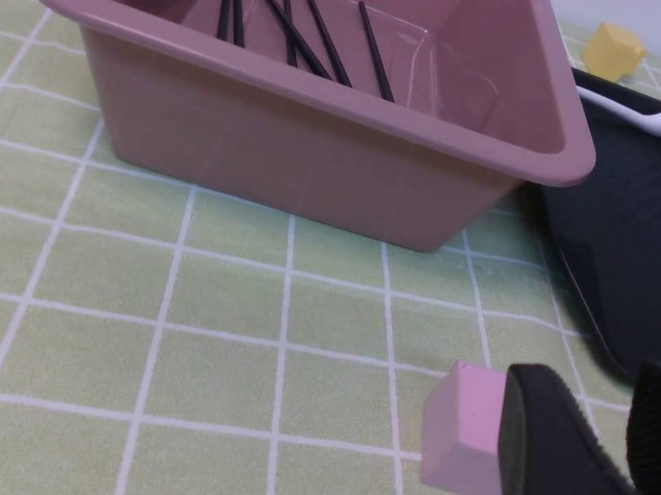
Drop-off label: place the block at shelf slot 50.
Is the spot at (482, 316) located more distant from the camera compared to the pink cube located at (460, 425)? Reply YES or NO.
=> YES
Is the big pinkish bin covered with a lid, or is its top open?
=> The bin's top is open, with no lid on it.
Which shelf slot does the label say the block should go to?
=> The label says it should go to shelf slot 50.
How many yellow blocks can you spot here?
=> Just one.
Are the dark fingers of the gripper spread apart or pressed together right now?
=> The gripper looks open, with a gap between its dark fingers.
